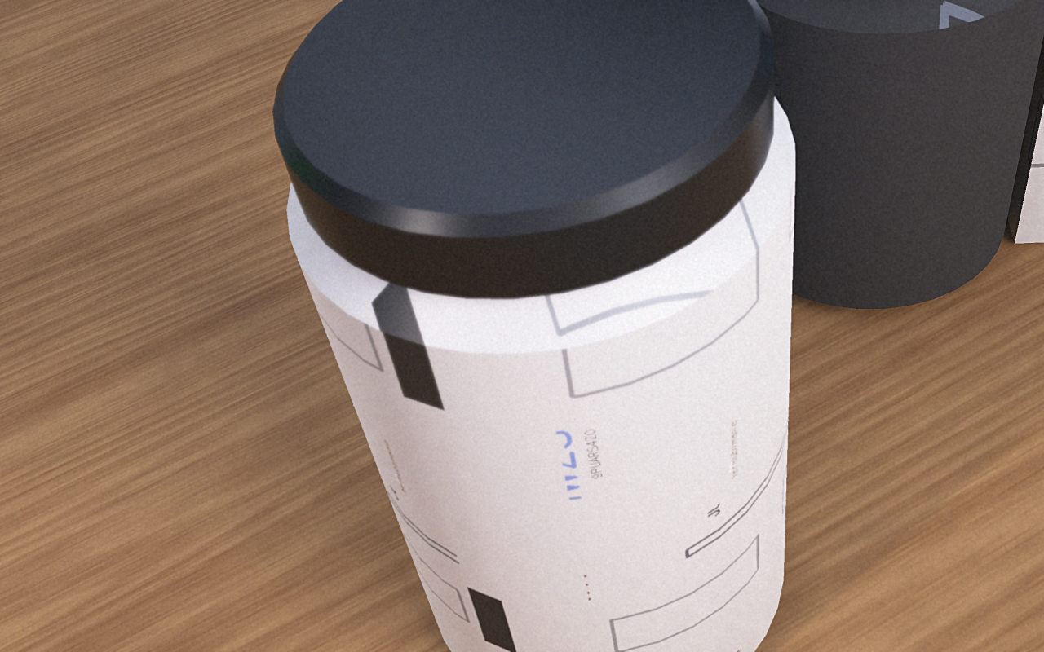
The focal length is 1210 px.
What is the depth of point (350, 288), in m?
0.169
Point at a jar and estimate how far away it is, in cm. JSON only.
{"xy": [559, 305], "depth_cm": 15.8}
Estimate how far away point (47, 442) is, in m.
0.320
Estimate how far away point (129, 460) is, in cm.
31.2
